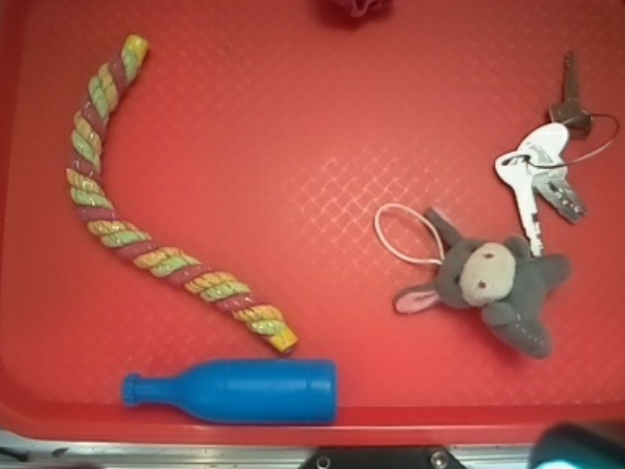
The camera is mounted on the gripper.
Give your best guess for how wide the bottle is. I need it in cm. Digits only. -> 3.2
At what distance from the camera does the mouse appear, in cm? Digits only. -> 25.8
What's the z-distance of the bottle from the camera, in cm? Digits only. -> 25.4
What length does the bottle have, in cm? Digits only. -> 10.9
